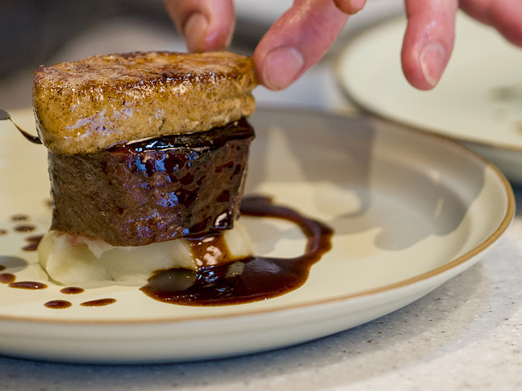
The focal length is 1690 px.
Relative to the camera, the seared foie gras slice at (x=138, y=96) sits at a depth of 52.0 cm.
